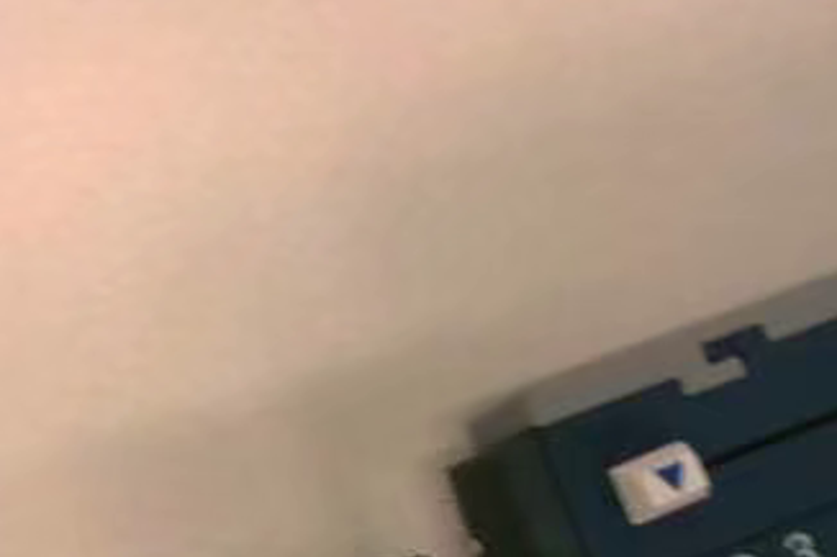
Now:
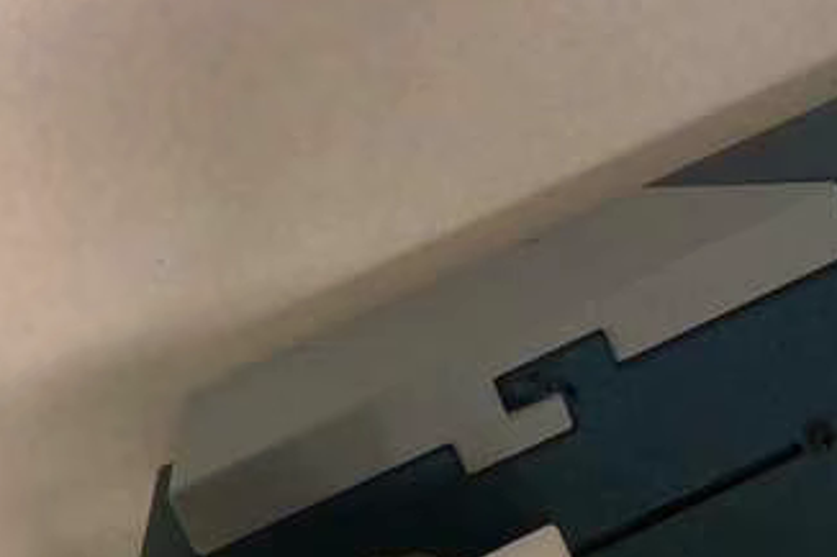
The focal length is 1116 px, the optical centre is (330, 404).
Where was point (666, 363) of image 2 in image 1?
[796, 345]
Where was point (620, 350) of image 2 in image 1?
[770, 336]
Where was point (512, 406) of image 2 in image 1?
[711, 360]
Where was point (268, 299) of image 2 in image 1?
[519, 374]
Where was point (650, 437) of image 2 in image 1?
[789, 385]
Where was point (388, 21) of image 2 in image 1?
[602, 214]
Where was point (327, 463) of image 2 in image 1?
[609, 381]
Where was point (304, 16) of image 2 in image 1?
[551, 207]
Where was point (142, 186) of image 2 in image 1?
[445, 298]
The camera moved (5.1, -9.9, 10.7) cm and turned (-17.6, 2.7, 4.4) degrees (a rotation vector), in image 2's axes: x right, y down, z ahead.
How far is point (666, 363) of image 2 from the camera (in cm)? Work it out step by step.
In image 1: (796, 345)
Lens distortion: small
Without the rotation = (796, 345) rotated by (17.6, -2.7, -4.4) degrees = (746, -48)
Parallax in y = -48 - 363 = -411 px
Pixels from centre = -48 - 404 = -452 px
Depth = (focal length * move down - pixels from centre * move ahead) / parallax = (1116 * (-9.9) - (-452) * 10.7) / (-411) = (-11048.4 - (-4836.4)) / (-411) = -6212 / (-411) = 15.1 cm
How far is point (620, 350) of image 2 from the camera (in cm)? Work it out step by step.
In image 1: (770, 336)
Lens distortion: small
Without the rotation = (770, 336) rotated by (17.6, -2.7, -4.4) degrees = (719, -56)
Parallax in y = -56 - 350 = -406 px
Pixels from centre = -56 - 404 = -460 px
Depth = (focal length * move down - pixels from centre * move ahead) / parallax = (1116 * (-9.9) - (-460) * 10.7) / (-406) = (-11048.4 - (-4922)) / (-406) = -6126.4 / (-406) = 15.1 cm
